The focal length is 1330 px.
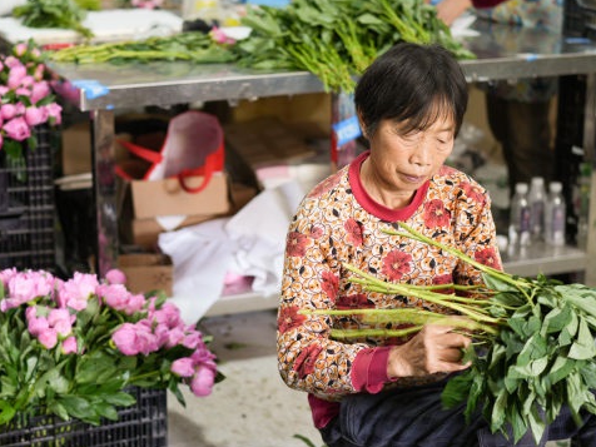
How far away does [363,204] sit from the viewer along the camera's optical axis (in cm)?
278

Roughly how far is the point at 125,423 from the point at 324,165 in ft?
6.02

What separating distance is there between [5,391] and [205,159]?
1.71m

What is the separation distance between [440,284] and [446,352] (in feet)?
0.92

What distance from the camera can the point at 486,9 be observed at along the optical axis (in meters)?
5.14

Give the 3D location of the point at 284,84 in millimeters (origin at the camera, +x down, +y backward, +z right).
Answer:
(-442, -4260, -41)

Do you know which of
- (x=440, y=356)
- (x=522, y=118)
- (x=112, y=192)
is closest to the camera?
(x=440, y=356)

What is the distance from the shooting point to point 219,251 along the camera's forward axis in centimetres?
453

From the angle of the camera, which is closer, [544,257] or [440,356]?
[440,356]

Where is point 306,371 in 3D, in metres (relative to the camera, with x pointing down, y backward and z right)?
(0.29, -2.64, 0.02)

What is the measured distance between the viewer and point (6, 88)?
13.7ft

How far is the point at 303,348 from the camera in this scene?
8.65 ft

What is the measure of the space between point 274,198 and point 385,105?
2.09 metres

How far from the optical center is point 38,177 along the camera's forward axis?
14.1ft

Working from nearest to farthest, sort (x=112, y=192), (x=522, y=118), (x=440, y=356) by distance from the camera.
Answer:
(x=440, y=356)
(x=112, y=192)
(x=522, y=118)

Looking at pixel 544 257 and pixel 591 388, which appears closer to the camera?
pixel 591 388

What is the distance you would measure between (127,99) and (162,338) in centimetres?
95

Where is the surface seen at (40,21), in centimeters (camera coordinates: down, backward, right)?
(-73, -493, -94)

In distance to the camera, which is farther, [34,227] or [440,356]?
[34,227]

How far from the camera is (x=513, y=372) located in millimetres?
2408

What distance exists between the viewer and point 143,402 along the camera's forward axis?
11.1ft

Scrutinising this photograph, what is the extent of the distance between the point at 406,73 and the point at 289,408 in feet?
5.89

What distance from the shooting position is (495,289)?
2605mm
